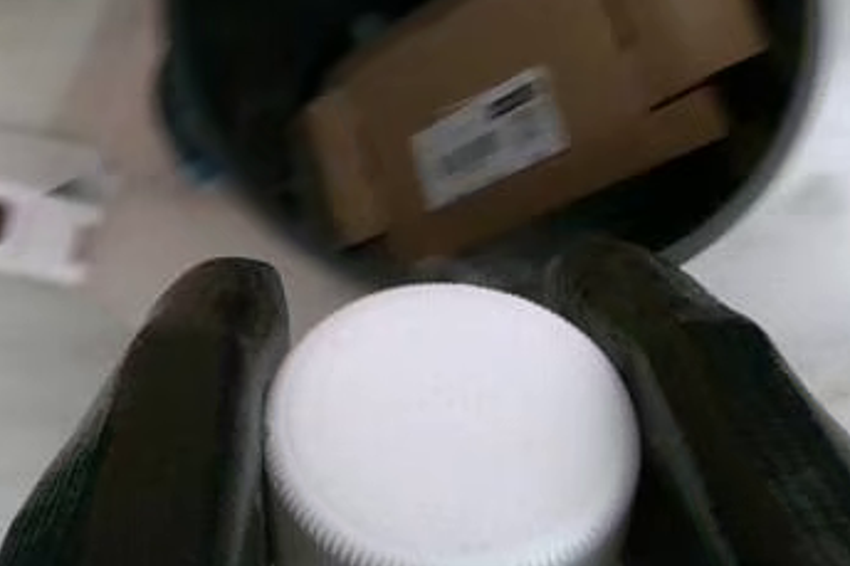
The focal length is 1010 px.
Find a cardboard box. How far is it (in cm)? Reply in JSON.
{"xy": [539, 85], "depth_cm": 57.4}
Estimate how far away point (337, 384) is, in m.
0.080
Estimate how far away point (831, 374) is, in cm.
66.8
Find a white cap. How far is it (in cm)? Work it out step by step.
Pixel: (450, 431)
Endpoints: (270, 485), (633, 485)
Size in pixels = 633 − 270 = 363 px
True size ≈ 2.6 cm
Distance from the camera = focal length × true size ÷ size in pixels = 1010 × 2.6 ÷ 363 = 7.2 cm
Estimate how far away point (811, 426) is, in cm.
6.6
